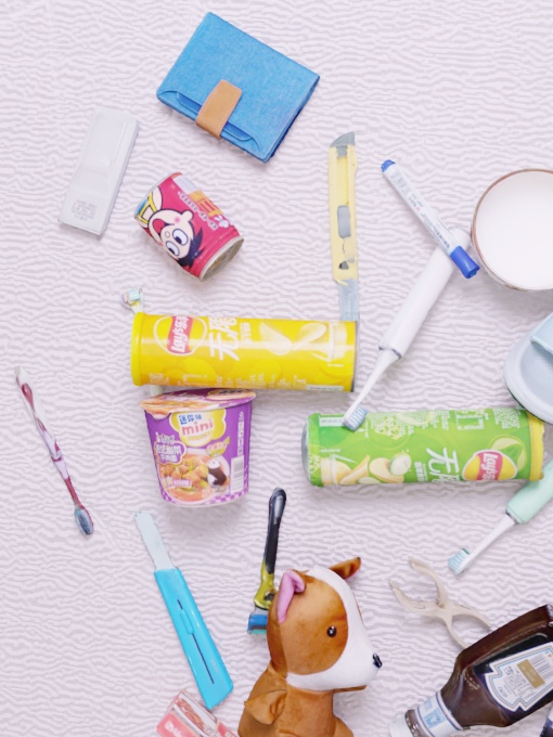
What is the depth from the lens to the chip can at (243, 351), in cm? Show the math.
Edges: (130, 348), (356, 356)
Real size across the line of sight ≈ 21.5 cm
Size in pixels = √((356 − 130)² + (356 − 348)²) = 226 px
Focal length ≈ 990 px
Depth = focal length × real size ÷ size in pixels = 990 × 21.5 ÷ 226 = 94.2 cm
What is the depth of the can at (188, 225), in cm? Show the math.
Edges: (152, 188), (225, 262)
Real size across the line of sight ≈ 10.1 cm
Size in pixels = √((225 − 152)² + (262 − 188)²) = 104 px
Depth = focal length × real size ÷ size in pixels = 990 × 10.1 ÷ 104 = 96.1 cm
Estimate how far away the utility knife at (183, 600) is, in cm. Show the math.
Edges: (147, 512), (222, 702)
Real size across the line of sight ≈ 20.3 cm
Size in pixels = √((222 − 147)² + (702 − 512)²) = 204 px
Depth = focal length × real size ÷ size in pixels = 990 × 20.3 ÷ 204 = 98.5 cm
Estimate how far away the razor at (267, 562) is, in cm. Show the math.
Edges: (282, 489), (256, 634)
Real size across the line of sight ≈ 14.5 cm
Size in pixels = √((282 − 256)² + (634 − 489)²) = 147 px
Depth = focal length × real size ÷ size in pixels = 990 × 14.5 ÷ 147 = 97.7 cm
